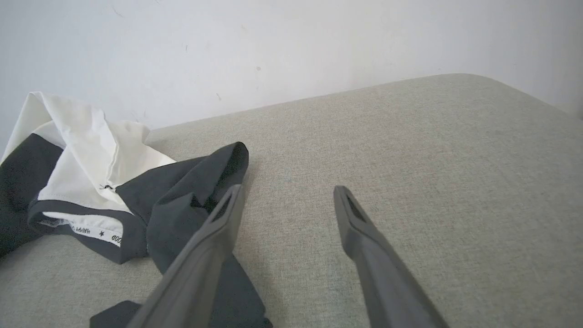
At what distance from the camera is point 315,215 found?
0.195 m

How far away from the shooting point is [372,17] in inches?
18.09

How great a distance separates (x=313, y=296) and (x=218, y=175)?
130 millimetres

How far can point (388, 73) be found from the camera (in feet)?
1.733

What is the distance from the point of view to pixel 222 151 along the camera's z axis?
0.738 feet

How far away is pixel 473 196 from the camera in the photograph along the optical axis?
180mm

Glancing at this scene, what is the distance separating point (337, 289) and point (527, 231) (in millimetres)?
140

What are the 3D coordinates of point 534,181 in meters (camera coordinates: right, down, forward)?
(0.207, 0.015, 0.180)

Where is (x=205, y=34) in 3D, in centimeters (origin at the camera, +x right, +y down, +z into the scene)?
(-18.5, -28.4, 49.2)

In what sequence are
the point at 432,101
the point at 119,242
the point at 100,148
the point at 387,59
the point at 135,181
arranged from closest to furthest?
the point at 119,242, the point at 135,181, the point at 100,148, the point at 432,101, the point at 387,59

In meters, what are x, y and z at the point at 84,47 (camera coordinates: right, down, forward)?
(-0.486, -0.276, 0.515)

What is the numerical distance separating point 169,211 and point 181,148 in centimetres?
19.3

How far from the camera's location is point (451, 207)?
0.579ft

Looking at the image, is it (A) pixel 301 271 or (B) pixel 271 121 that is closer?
(A) pixel 301 271

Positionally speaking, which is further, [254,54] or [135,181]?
[254,54]

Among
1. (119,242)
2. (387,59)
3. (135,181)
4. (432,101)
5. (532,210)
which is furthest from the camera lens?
(387,59)

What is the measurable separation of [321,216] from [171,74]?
1.794 feet

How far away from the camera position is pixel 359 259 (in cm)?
7.7

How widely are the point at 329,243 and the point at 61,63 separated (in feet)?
2.531

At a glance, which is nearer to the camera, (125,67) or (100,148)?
(100,148)

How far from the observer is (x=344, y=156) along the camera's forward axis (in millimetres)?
246

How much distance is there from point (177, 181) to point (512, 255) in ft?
0.901

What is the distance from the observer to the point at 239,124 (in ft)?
1.231
